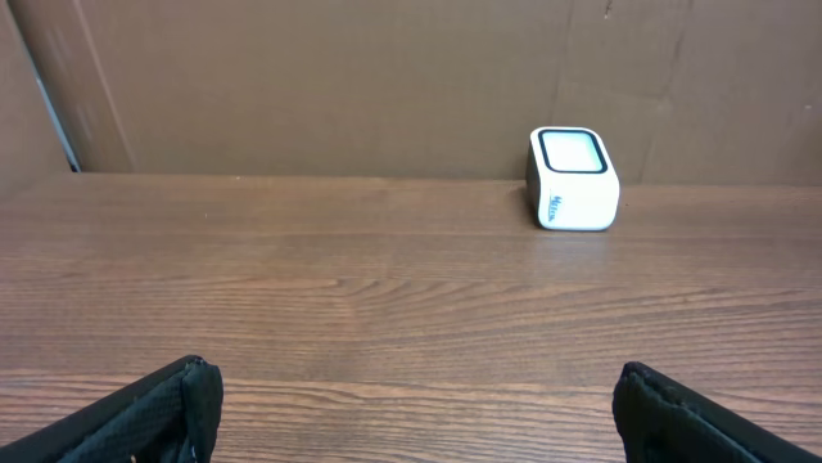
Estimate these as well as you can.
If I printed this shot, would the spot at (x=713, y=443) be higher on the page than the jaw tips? No.
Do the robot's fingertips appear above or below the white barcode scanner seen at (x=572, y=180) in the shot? The robot's fingertips appear below the white barcode scanner seen at (x=572, y=180) in the shot.
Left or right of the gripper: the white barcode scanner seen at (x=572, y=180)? Relative to my fingers, the white barcode scanner seen at (x=572, y=180) is on my right.
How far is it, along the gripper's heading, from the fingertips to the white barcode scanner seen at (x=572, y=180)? The approach-axis offset between the TCP and the white barcode scanner seen at (x=572, y=180) is 37.9 centimeters.
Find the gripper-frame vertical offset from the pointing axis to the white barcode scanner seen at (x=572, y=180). The gripper's vertical error to the white barcode scanner seen at (x=572, y=180), expressed in its own frame, is 8.3 centimeters down.
